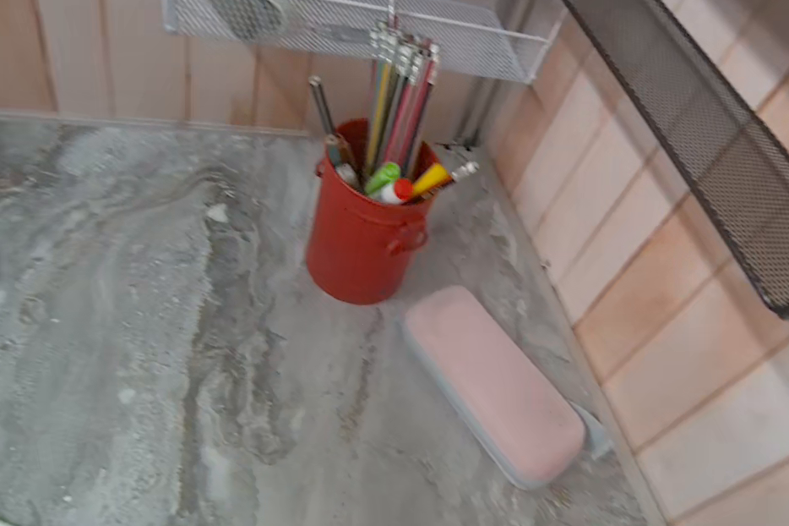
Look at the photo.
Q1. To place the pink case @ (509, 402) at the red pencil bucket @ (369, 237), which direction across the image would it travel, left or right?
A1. Left.

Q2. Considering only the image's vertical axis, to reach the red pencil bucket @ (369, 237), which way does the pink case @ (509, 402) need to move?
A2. Up.

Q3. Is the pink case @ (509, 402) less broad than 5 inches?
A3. Yep.

